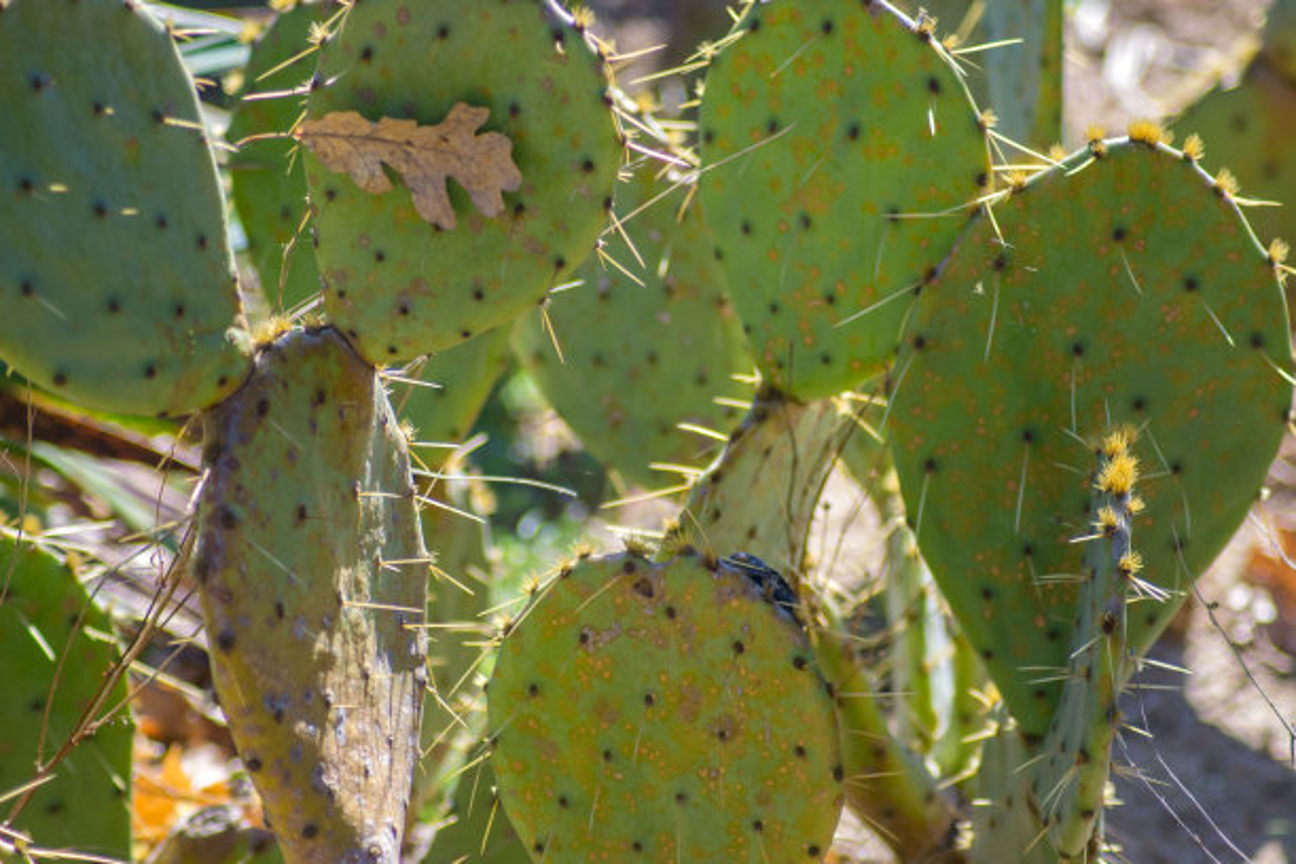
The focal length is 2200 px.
**Question:** Tell me the actual length of the dried brown oak leaf located at x=420, y=157. Give it in centimeters. Just the number.
**Answer:** 8.5

**Question:** To grasp the dried brown oak leaf located at x=420, y=157, what opening width is needed? Give it in centimeters. Just the number.
**Answer:** 4.5

